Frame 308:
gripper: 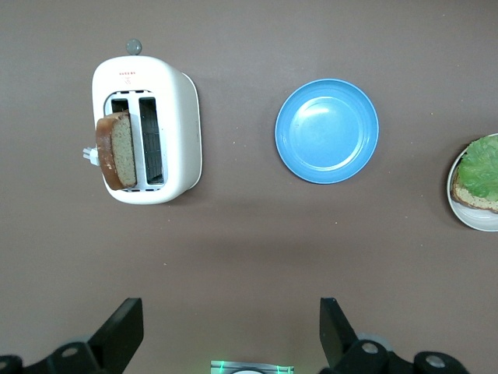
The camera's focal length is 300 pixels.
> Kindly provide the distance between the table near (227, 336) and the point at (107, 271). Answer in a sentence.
The distance separating the table near (227, 336) and the point at (107, 271) is roughly 0.31 m.
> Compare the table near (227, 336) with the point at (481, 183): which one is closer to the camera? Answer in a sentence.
Comparing the table near (227, 336) and the point at (481, 183), the smaller distance from the camera belongs to the point at (481, 183).
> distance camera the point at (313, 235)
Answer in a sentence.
The estimated depth of the point at (313, 235) from the camera is 0.64 m.
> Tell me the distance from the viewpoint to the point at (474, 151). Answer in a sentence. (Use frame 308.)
The point at (474, 151) has a depth from the camera of 0.57 m.
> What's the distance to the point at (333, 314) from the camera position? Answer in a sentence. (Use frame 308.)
The point at (333, 314) appears at a camera distance of 0.13 m.
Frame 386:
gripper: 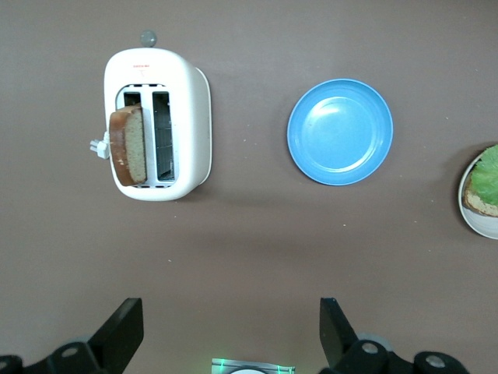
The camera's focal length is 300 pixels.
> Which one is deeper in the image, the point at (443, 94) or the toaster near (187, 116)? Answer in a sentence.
Of the toaster near (187, 116) and the point at (443, 94), the more remote from the camera is the point at (443, 94).
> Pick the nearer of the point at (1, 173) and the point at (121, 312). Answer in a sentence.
Out of the point at (1, 173) and the point at (121, 312), closest to the camera is the point at (121, 312).
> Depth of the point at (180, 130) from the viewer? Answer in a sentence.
The z-distance from the camera to the point at (180, 130) is 0.43 m.
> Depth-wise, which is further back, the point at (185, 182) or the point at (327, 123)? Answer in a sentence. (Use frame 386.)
Depth comparison of the point at (185, 182) and the point at (327, 123): the farther is the point at (327, 123).
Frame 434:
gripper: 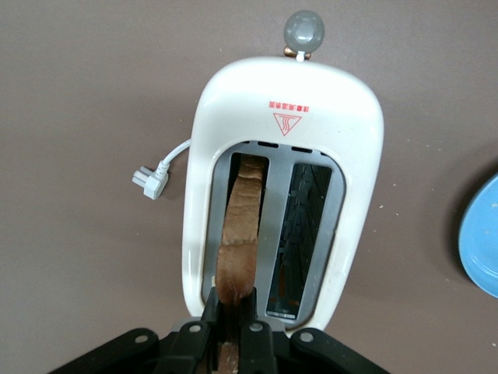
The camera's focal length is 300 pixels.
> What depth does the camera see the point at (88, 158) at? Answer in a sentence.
From the look of it, the point at (88, 158) is 0.38 m from the camera.
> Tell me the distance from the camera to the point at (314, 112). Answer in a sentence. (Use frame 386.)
The point at (314, 112) is at a depth of 0.57 m.
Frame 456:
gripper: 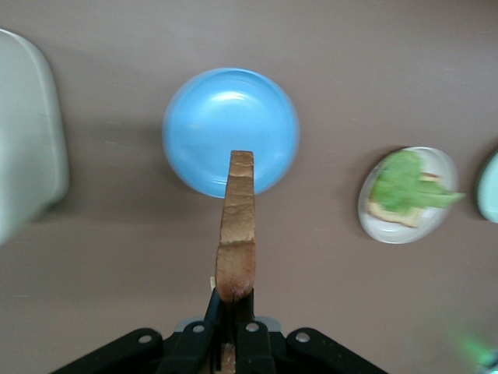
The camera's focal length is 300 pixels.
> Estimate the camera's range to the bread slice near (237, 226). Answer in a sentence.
The estimated depth of the bread slice near (237, 226) from the camera is 0.16 m.
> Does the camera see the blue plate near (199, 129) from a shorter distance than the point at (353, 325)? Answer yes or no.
Yes.
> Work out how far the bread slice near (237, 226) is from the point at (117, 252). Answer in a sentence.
Measured point to point, the bread slice near (237, 226) and the point at (117, 252) are 0.42 m apart.
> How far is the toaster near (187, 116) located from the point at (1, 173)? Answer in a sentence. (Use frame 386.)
The distance separating the toaster near (187, 116) and the point at (1, 173) is roughly 0.47 m.
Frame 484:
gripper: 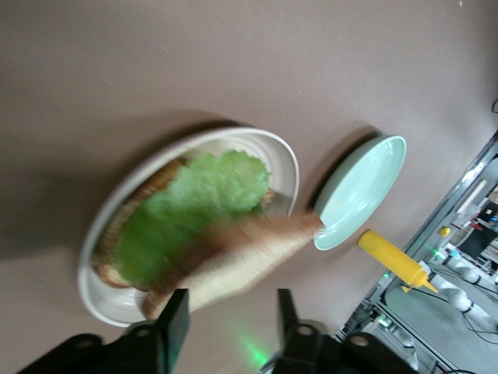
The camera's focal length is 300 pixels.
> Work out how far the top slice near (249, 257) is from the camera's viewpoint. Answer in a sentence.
The depth of the top slice near (249, 257) is 0.19 m.
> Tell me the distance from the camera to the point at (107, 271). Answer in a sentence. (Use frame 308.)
The camera's distance to the point at (107, 271) comes out to 0.67 m.
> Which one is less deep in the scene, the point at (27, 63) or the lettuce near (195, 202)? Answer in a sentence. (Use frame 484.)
Depth-wise, of the point at (27, 63) and the lettuce near (195, 202), the nearer is the point at (27, 63).
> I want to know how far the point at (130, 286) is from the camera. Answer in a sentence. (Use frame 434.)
The z-distance from the camera to the point at (130, 286) is 0.45 m.
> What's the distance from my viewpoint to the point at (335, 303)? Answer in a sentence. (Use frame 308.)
The point at (335, 303) lies at roughly 0.14 m from the camera.
